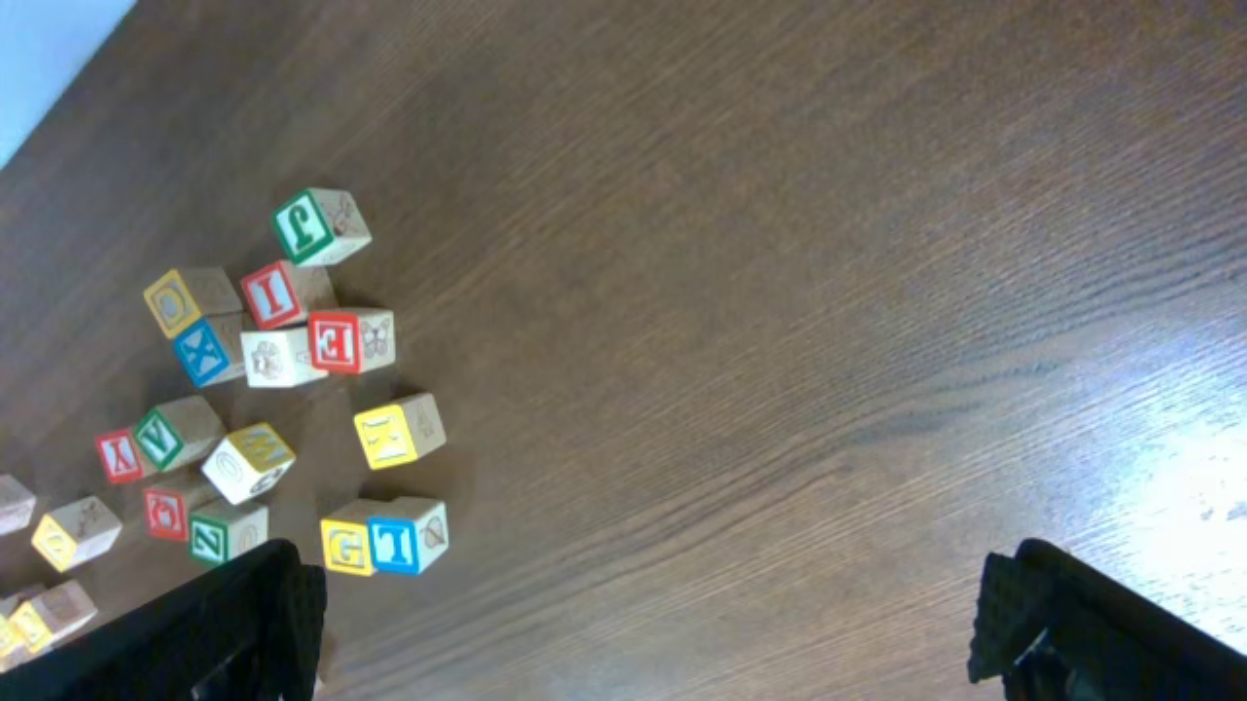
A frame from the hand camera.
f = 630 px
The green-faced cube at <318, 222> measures 4.2 cm across.
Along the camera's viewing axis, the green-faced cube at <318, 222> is 31.5 cm out.
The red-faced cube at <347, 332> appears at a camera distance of 32.1 cm.
